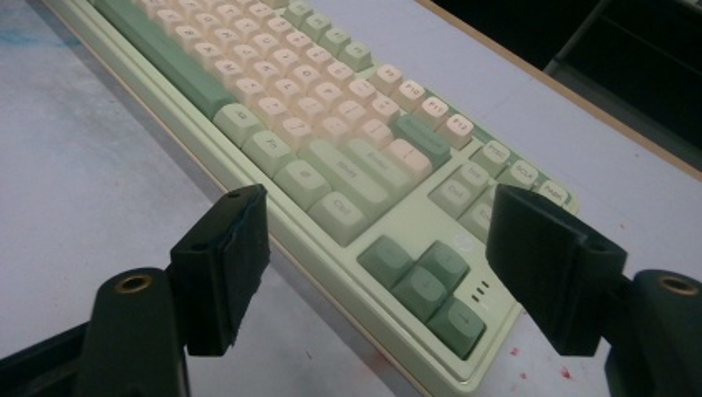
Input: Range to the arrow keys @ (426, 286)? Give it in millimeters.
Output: Somewhere near 145 mm.
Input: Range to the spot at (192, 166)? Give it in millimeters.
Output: Somewhere near 185 mm.
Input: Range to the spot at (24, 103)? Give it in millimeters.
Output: Somewhere near 179 mm.
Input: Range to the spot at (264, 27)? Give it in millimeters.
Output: Somewhere near 238 mm.
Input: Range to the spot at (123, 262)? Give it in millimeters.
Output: Somewhere near 144 mm.
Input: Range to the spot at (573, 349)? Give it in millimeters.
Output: Somewhere near 71 mm.
